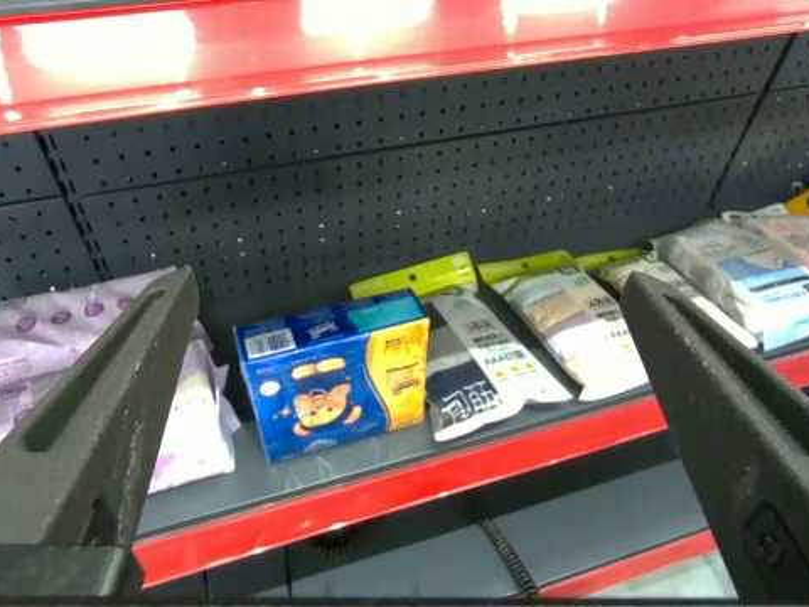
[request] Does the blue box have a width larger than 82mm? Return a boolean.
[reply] True
